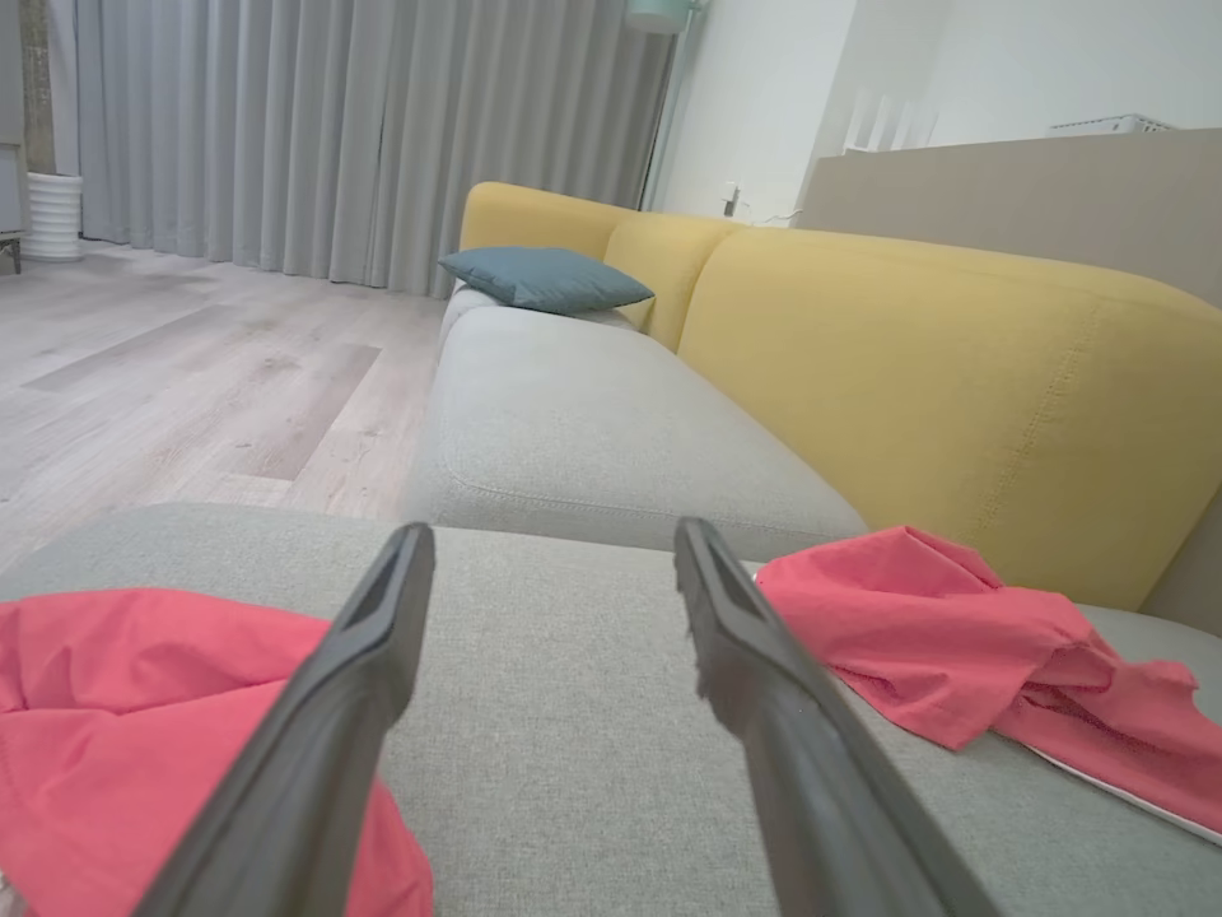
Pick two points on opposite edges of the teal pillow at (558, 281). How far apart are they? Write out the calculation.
Physical span ≈ 54.7 cm
Edge pixels: (455, 275), (643, 286)
Span in the image = √((643 − 455)² + (286 − 275)²) = 188 px
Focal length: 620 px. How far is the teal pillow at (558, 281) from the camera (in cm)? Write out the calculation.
Depth = focal length × physical span ÷ span in the image = 620 × 54.7 ÷ 188 = 180.4 cm
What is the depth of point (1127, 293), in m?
0.61
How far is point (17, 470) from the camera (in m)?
1.10
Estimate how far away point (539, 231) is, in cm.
268.8
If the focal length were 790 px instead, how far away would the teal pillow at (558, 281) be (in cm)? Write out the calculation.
Depth = focal length × physical span ÷ span in the image = 790 × 54.7 ÷ 188 = 229.9 cm
